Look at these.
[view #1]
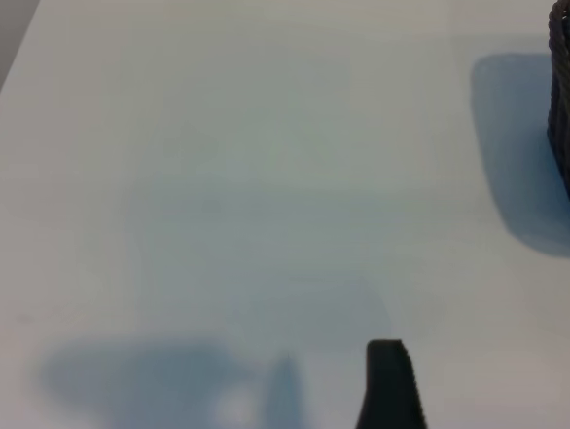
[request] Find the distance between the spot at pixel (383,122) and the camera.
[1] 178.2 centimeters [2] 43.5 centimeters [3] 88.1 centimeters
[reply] 2
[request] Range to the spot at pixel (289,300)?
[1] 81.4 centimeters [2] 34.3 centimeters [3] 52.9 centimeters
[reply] 2
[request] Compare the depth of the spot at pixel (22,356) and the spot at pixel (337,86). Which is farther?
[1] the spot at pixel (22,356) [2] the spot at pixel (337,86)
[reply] 2
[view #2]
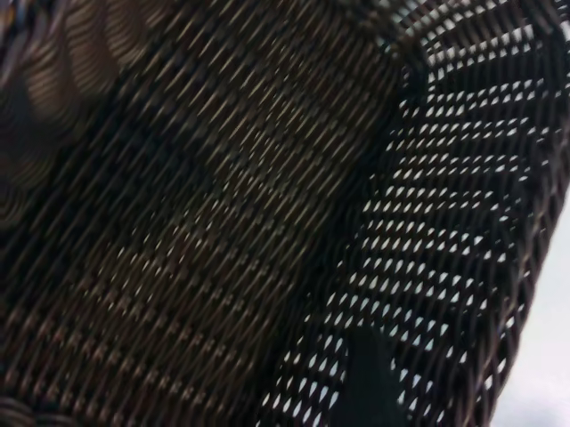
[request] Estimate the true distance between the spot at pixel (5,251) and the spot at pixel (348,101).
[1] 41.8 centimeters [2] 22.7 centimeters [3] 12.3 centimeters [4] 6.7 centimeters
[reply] 2
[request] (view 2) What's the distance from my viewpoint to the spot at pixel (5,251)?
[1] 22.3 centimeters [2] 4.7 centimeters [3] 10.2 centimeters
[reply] 1
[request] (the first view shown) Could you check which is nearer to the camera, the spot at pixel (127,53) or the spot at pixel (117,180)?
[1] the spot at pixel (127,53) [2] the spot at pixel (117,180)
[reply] 2
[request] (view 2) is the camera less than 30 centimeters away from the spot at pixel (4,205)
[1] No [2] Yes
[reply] 2
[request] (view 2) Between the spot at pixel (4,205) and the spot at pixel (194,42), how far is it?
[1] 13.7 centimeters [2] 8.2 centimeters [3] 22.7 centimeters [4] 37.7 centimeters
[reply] 1
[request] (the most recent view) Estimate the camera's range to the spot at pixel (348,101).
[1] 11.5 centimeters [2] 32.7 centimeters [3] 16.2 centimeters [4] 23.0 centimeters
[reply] 2
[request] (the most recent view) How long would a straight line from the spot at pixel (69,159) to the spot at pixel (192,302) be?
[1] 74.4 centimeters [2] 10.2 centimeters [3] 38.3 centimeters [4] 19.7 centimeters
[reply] 2
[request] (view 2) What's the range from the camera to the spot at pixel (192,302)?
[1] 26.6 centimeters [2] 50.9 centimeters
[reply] 1
